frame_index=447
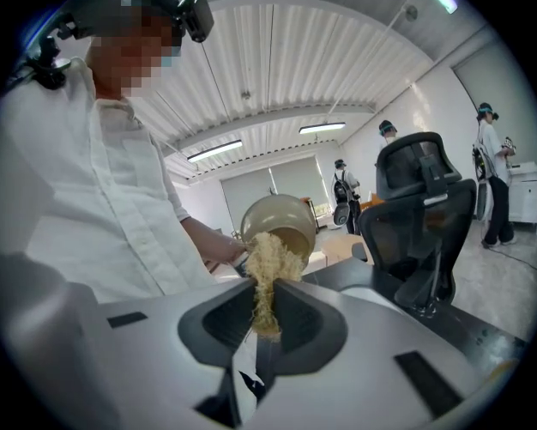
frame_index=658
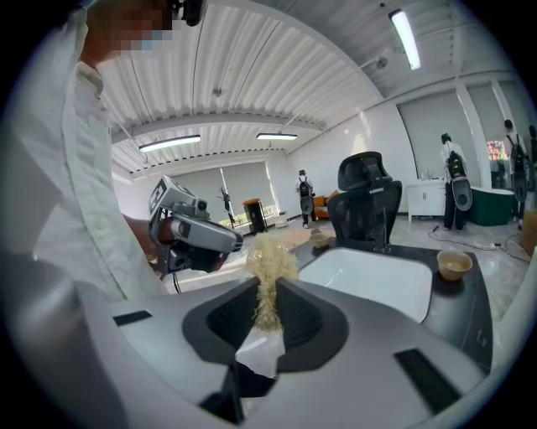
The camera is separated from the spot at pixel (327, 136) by three hundred eighteen centimetres.
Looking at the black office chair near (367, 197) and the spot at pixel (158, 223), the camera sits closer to the spot at pixel (158, 223).
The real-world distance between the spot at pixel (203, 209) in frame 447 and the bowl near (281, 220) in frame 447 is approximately four hundred sixteen centimetres.
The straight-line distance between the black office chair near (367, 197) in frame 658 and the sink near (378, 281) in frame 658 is forty-six centimetres.
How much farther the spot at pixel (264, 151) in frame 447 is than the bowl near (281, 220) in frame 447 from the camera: three hundred forty-eight centimetres.
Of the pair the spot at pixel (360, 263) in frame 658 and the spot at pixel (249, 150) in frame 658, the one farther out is the spot at pixel (249, 150) in frame 658.
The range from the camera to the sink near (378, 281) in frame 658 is thirty centimetres.
